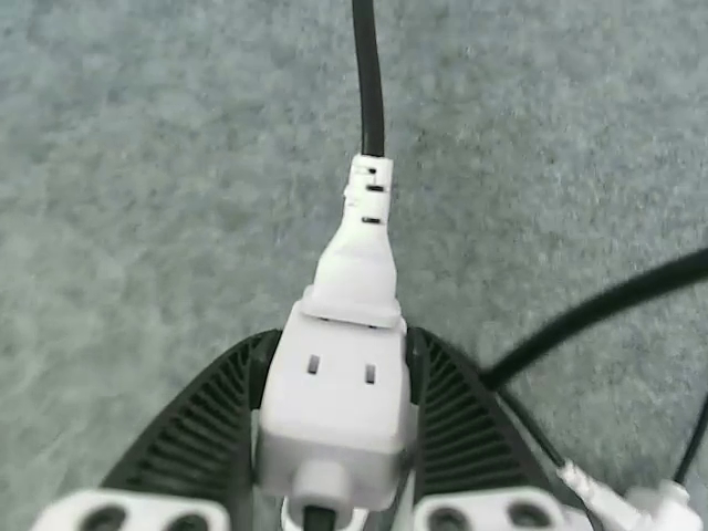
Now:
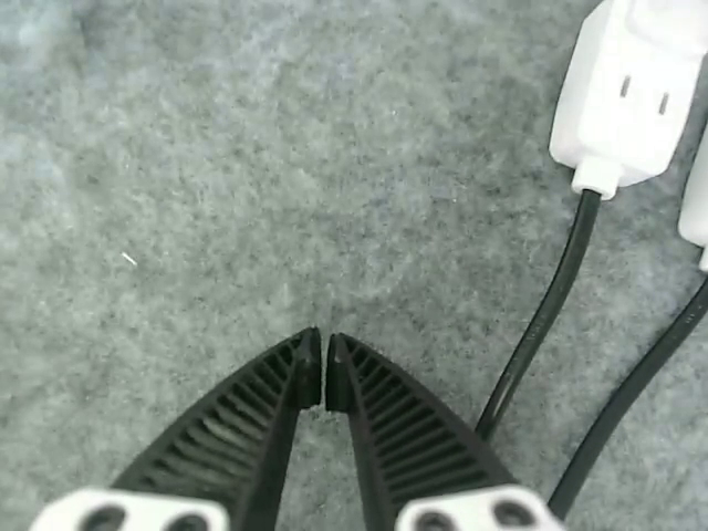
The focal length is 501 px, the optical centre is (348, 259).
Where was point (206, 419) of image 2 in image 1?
on the gripper
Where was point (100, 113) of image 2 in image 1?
out of view
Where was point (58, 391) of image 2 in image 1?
out of view
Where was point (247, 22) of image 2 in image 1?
[41, 434]
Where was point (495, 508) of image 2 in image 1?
on the gripper
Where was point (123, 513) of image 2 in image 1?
on the gripper
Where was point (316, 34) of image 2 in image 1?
[97, 437]
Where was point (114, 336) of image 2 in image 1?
out of view
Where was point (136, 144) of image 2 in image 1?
out of view
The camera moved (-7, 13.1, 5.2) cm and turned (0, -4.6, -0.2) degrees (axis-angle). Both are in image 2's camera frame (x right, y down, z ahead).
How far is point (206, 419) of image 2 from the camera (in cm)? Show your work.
Same point in image 1: it moves with the camera, so can't triangulate
Estimated depth ≈ 9.4 cm
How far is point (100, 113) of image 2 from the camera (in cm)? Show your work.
Same point in image 1: out of view, so can't triangulate
Estimated depth ≈ 13.5 cm
